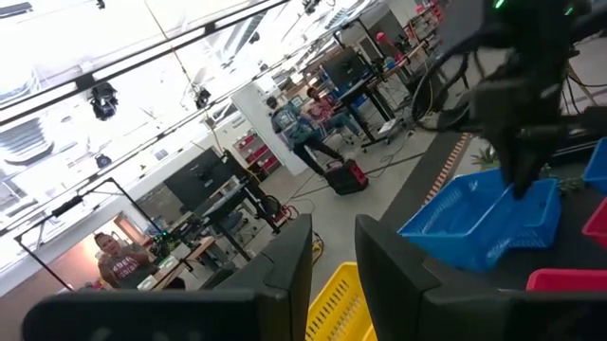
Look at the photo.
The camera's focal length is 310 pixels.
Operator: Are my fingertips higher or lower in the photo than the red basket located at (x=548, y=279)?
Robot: higher
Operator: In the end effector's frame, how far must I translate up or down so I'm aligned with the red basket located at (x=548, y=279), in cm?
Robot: down: 17 centimetres
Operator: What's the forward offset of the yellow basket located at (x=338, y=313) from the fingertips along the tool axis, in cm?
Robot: 20 centimetres
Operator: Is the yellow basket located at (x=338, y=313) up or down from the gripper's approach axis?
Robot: down
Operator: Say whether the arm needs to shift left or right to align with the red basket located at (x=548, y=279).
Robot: right
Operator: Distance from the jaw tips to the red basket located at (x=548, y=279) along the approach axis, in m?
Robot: 0.19 metres
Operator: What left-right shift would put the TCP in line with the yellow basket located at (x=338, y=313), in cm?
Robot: right: 3 centimetres
